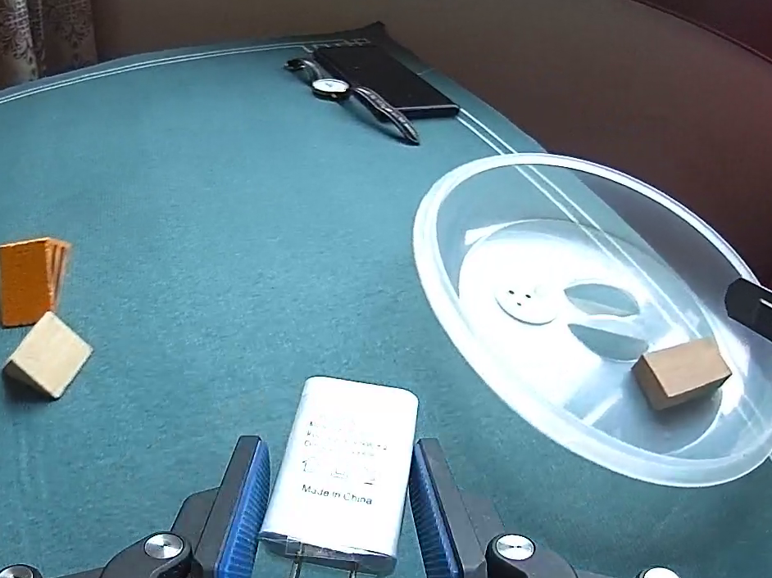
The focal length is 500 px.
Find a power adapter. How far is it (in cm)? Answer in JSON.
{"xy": [341, 482], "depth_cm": 10.3}
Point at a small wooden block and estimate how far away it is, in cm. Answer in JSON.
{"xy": [687, 372], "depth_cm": 20.5}
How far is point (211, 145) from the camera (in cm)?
33.5
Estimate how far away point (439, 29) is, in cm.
51.4
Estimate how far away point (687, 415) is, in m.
0.20
